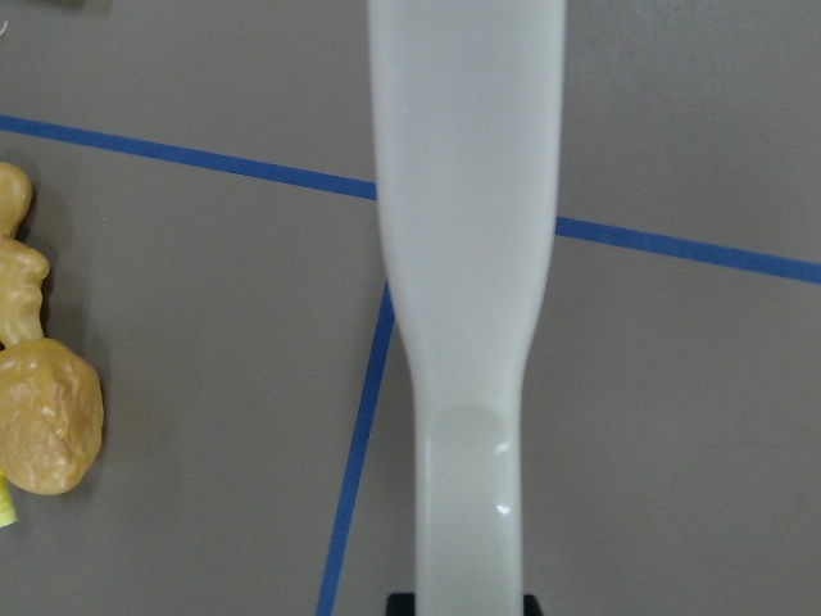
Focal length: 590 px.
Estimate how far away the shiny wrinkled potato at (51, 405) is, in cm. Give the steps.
True span ≈ 9.3 cm
Endpoints: (51, 339), (51, 493)
Apparent span = 493 − 339 = 154 px
Depth = focal length × true span / apparent span = 590 × 9.3 / 154 = 35.6 cm
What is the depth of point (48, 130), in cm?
39.3
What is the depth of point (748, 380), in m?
0.312
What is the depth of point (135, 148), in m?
0.379
